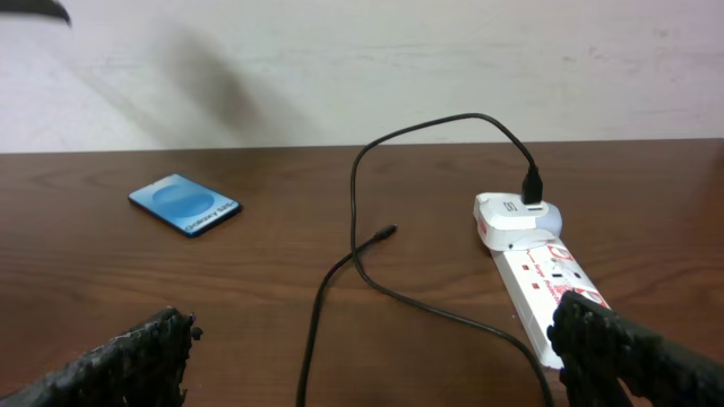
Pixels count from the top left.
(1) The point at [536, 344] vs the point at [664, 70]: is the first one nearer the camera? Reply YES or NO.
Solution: YES
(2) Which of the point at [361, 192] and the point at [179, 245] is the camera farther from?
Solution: the point at [361, 192]
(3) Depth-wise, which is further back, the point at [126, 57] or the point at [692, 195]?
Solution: the point at [126, 57]
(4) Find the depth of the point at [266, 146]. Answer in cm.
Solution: 61.9 cm
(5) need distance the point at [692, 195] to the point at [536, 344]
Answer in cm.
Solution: 34.6 cm
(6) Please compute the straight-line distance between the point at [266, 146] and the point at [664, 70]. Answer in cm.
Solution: 62.0 cm
